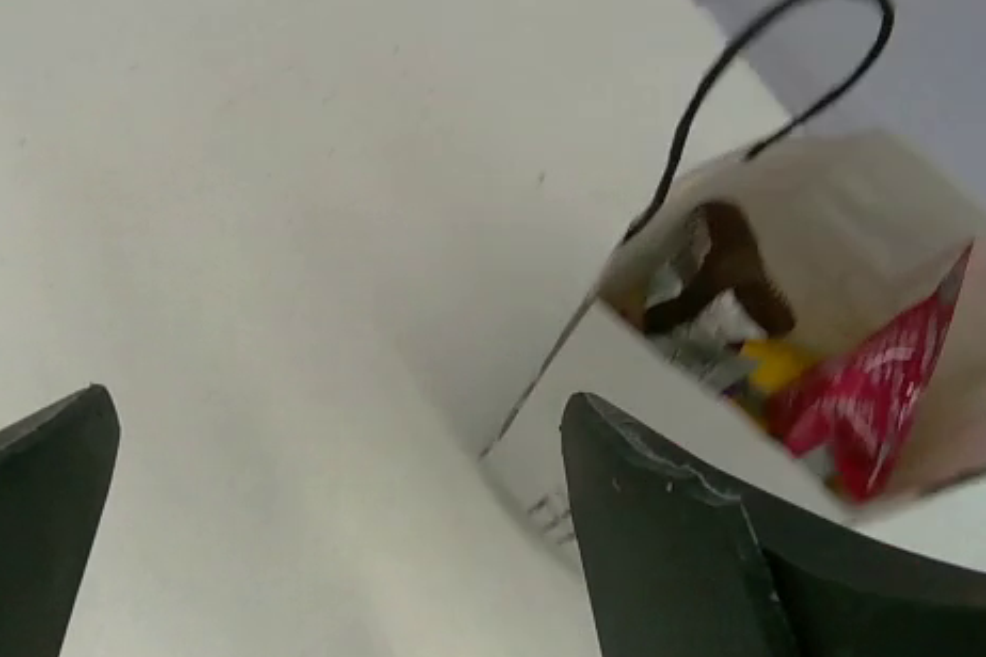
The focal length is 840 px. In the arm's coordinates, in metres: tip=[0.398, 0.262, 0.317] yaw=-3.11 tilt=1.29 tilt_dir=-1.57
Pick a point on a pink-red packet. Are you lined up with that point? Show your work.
Pink-red packet: pixel (850, 410)
Where the gripper would land if lowered vertically: (312, 578)
Offset right in the image ≈ 0.163 m
Offset up in the image ≈ 0.032 m
Image right, in the arm's axes = (cos(yaw), sin(yaw)) = (cos(-3.11), sin(-3.11)) = (-1.000, -0.032)
Image up, in the arm's axes = (-sin(yaw), cos(yaw)) = (0.032, -1.000)
Move = offset right * image right + offset up * image up = 0.163 * (-1.000, -0.032) + 0.032 * (0.032, -1.000) = (-0.162, -0.037) m
New position = tip + move = (0.398, 0.262) + (-0.162, -0.037) = (0.236, 0.225) m
Length of the move = sqrt((-0.162)^2 + (-0.037)^2) = 0.166 m
Lined up (within 0.02 m)? 0.166 >= 0.02, so no
